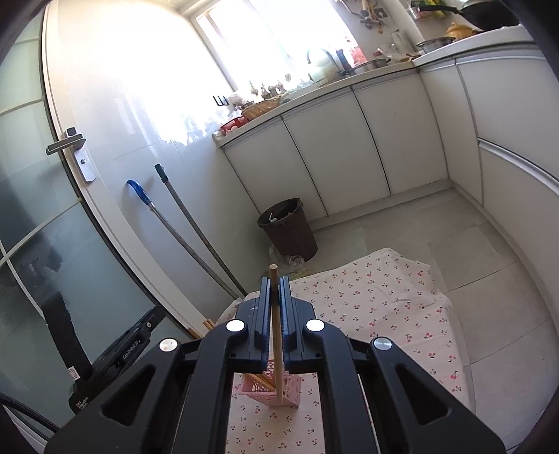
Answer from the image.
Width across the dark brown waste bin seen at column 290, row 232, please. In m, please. 0.215
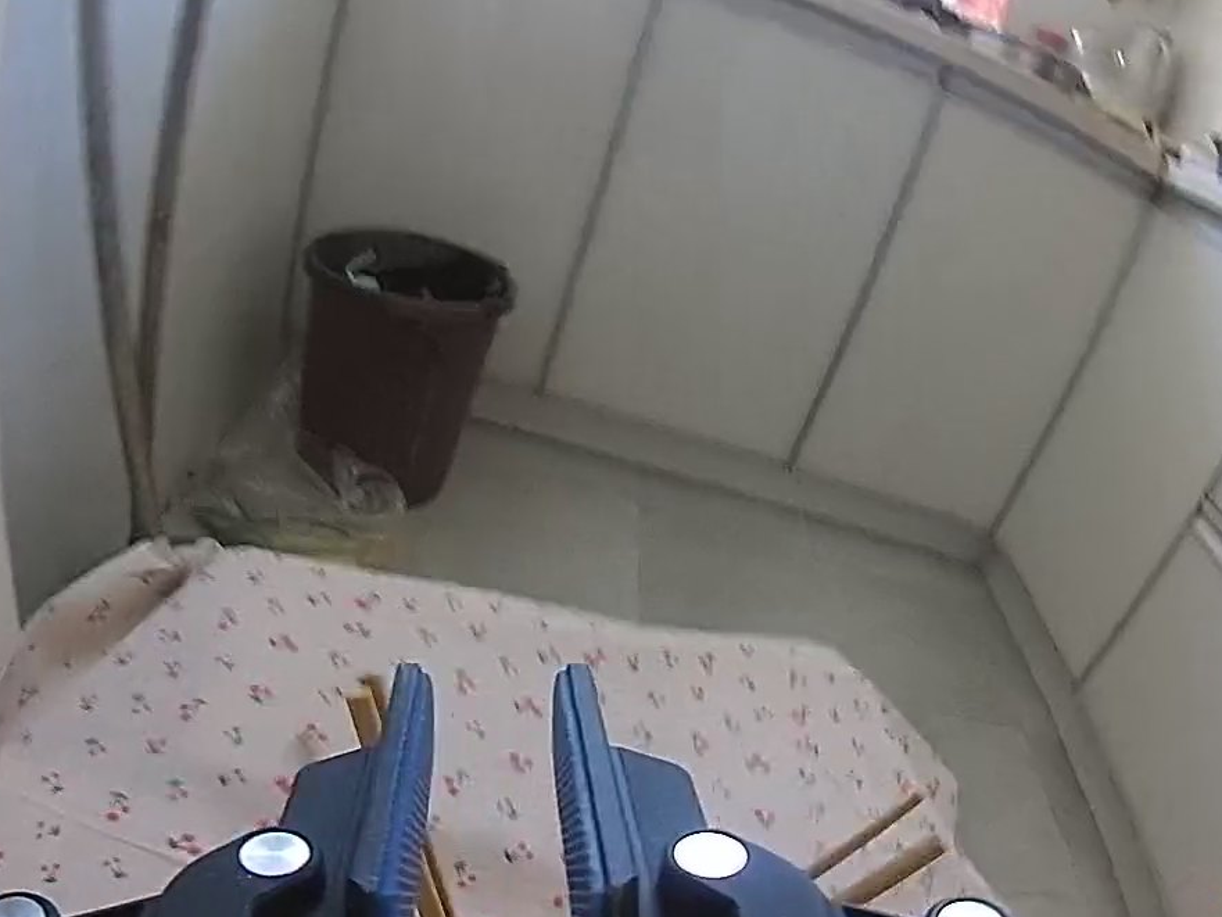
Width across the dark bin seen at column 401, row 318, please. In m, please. 0.212
